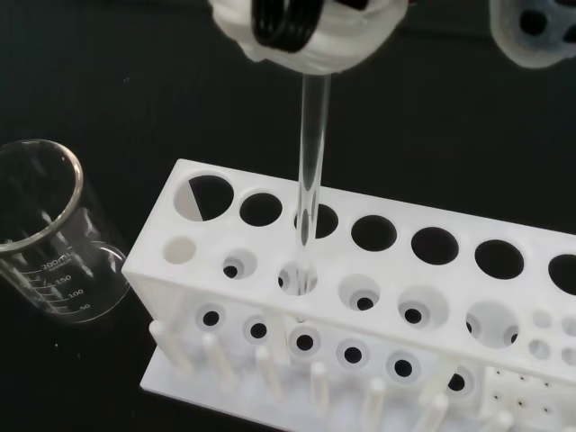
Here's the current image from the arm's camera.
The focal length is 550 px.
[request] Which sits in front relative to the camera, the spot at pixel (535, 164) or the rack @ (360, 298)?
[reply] rack @ (360, 298)
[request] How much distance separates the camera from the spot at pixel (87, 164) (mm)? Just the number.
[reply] 409
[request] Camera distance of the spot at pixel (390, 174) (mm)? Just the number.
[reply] 387
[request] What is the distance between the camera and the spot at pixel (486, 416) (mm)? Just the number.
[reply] 284
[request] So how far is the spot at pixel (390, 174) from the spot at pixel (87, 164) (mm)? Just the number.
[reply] 221
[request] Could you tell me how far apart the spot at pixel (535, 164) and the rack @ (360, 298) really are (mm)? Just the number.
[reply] 162
